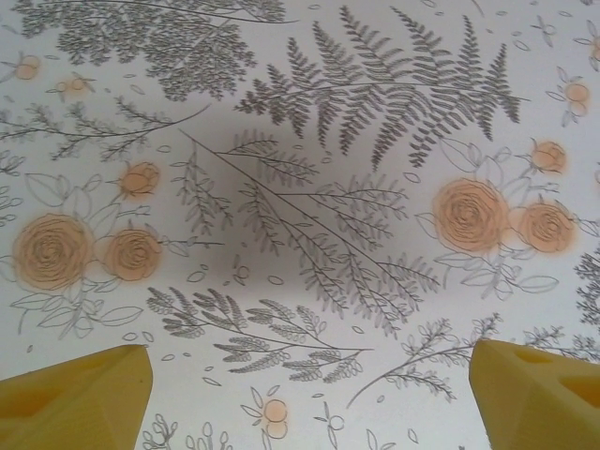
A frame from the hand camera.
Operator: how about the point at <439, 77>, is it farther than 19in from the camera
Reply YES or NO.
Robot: NO
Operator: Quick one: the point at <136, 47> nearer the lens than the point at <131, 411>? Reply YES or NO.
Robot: NO
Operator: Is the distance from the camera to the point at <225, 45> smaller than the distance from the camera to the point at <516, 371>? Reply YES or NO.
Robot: NO
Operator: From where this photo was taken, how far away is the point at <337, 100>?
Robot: 8.0in
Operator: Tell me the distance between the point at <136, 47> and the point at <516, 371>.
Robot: 9.2in
